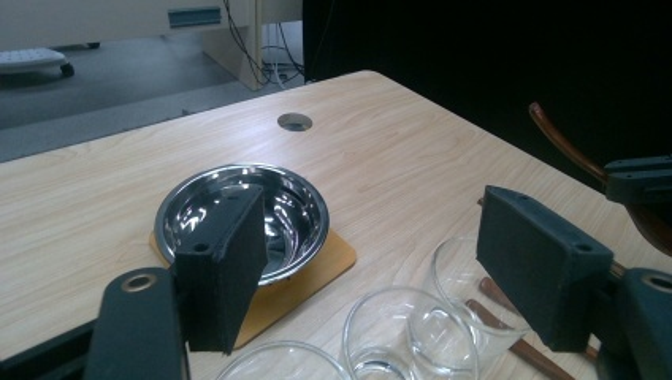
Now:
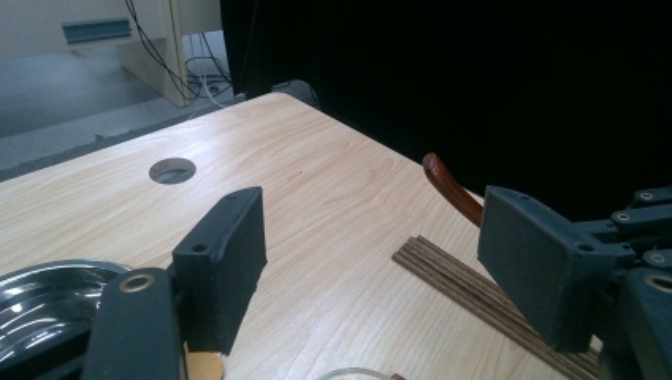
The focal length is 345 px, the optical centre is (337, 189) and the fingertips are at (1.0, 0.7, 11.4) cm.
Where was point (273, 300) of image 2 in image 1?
[385, 218]
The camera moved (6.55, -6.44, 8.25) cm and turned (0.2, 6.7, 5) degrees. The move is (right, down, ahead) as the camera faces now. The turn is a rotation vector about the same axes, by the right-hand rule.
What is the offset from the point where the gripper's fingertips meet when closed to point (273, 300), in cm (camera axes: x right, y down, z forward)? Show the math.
Match in image 1: (385, 218)
Lens distortion: small
With the camera's turn undone = (385, 218) rotated by (-0.2, -6.7, -5) degrees = (347, 216)
Parallax in y = 216 - 300 = -84 px
Pixels from centre = 216 - 189 = 27 px
Depth = (focal length × move down - pixels from centre × move ahead) / parallax = (345 × (-6.44) - 27 × 8.25) / (-84) = (-2221.8 - 222.75) / (-84) = -2444.55 / (-84) = 29.1 cm
Right of the camera = (x - centre x) × depth / focal length = (273 - 337) × 29.1 / 345 = -5.4 cm
Down from the camera = (y - centre y) × depth / focal length = (300 - 189) × 29.1 / 345 = 9.4 cm
Offset = (right, down, depth) - fingertips = (-5.4, 9.4, 29.1) - (1.0, 0.7, 11.4) = (-6.4, 8.7, 17.7) cm
Between the fingers? no
